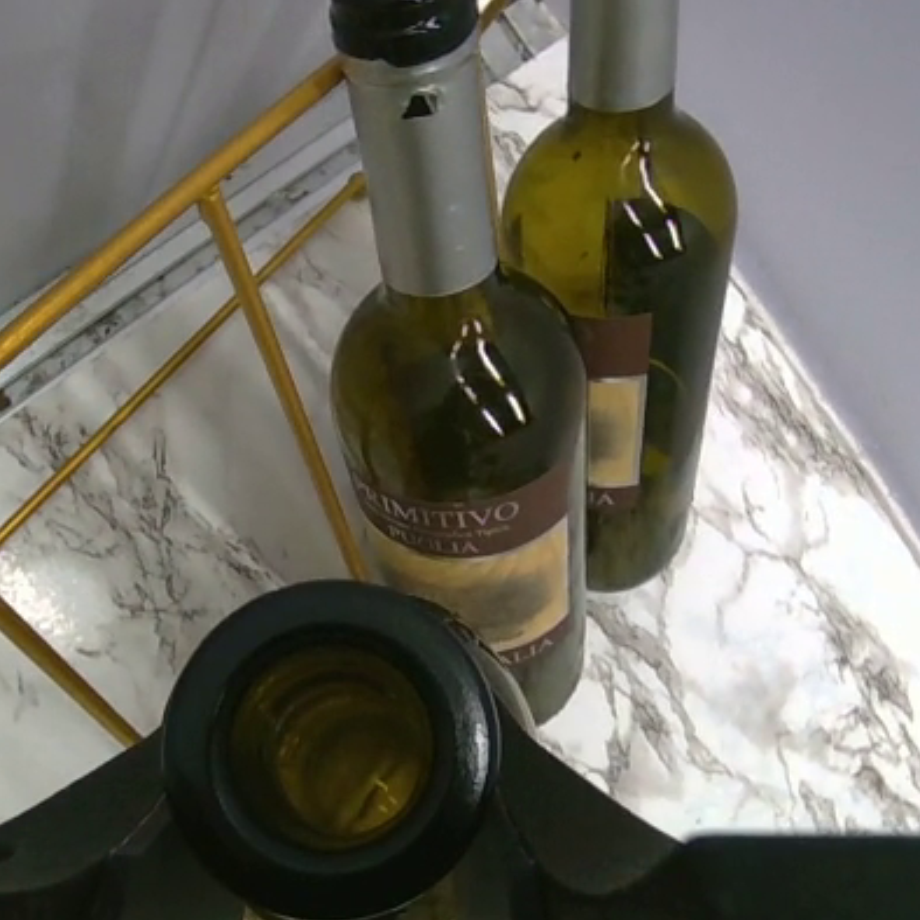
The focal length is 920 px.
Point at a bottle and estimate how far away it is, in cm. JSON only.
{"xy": [458, 370], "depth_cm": 23.2}
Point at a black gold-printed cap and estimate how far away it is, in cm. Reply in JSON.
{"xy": [400, 31], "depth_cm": 16.9}
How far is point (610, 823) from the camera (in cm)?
8.5
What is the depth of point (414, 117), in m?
0.18
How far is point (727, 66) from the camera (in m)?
0.46
